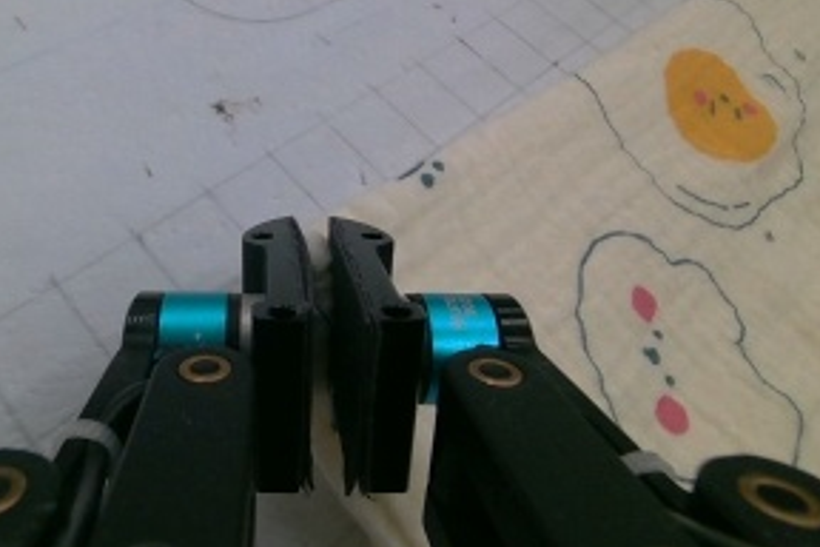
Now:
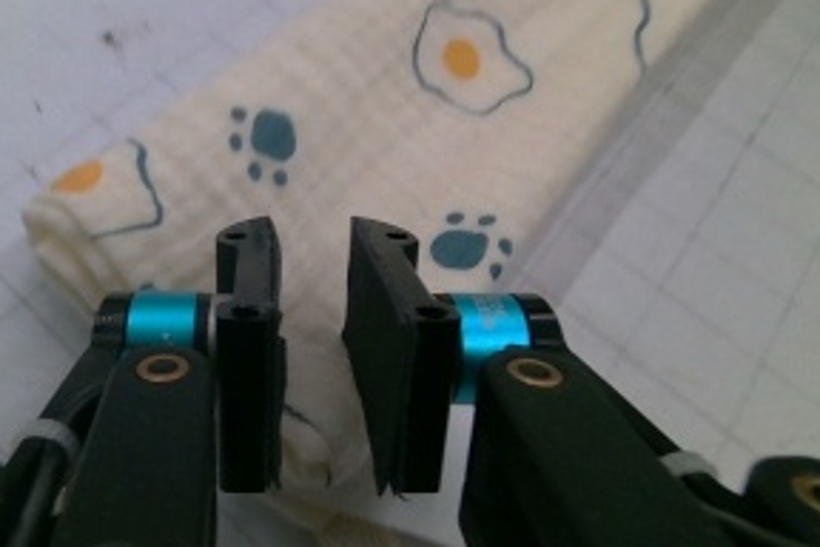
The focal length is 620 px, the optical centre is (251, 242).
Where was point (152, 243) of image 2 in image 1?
hidden
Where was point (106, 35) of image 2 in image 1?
[218, 105]
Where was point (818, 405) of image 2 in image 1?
out of view
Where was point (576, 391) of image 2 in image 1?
on the gripper
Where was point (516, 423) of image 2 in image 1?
on the gripper
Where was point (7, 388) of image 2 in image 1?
hidden
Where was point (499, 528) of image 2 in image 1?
on the gripper
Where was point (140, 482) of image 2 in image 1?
on the gripper
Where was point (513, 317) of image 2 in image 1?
on the gripper
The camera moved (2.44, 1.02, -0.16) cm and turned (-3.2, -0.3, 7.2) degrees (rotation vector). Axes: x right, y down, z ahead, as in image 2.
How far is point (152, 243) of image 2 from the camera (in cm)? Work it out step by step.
In image 1: hidden, so can't triangulate
Depth ≈ 10.2 cm
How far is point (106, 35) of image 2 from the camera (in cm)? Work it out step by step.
In image 1: (218, 105)
Lens distortion: small
Without the rotation = (218, 105) rotated by (3.2, 0.3, -7.2) degrees = (201, 73)
Parallax in x = 201 - 106 = 95 px
Pixels from centre = 201 - 251 = -50 px
Depth = (focal length * move right - pixels from centre * move ahead) / parallax = (620 * 2.44 - (-50) * (-0.16)) / 95 = (1512.8 - 8) / 95 = 1504.8 / 95 = 15.8 cm
